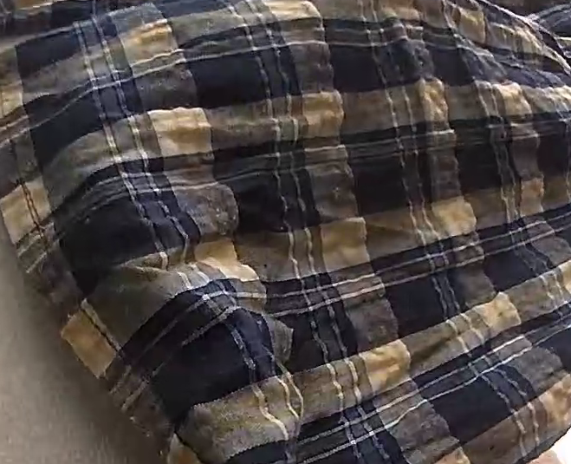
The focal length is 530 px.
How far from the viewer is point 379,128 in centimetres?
17.9

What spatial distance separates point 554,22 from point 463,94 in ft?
0.59

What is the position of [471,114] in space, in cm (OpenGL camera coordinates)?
(7.1, 4.8, -19.4)

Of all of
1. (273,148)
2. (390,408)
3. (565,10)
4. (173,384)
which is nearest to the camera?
(173,384)

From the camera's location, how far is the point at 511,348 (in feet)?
0.52

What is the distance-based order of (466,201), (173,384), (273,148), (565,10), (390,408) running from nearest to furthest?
(173,384) → (390,408) → (273,148) → (466,201) → (565,10)

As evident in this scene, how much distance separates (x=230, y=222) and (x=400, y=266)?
5.7 cm

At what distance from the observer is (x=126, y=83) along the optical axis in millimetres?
154

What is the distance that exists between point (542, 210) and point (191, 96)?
14.3 centimetres

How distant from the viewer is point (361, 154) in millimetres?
176

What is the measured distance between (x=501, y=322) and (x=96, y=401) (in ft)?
0.42

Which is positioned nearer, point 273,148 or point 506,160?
point 273,148

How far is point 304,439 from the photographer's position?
0.13 m

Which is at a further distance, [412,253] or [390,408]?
[412,253]

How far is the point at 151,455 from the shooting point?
0.421 feet

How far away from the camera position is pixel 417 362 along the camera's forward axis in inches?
5.88

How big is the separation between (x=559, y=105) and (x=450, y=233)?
9.8 centimetres

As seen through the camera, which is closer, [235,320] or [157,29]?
[235,320]

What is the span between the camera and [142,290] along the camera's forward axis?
12.0 cm

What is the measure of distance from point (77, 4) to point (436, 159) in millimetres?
163

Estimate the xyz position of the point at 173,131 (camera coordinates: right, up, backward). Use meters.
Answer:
(-0.032, 0.030, -0.151)

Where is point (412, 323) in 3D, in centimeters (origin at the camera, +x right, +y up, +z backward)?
(3.9, -2.7, -15.8)

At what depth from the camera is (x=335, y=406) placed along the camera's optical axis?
5.29 inches
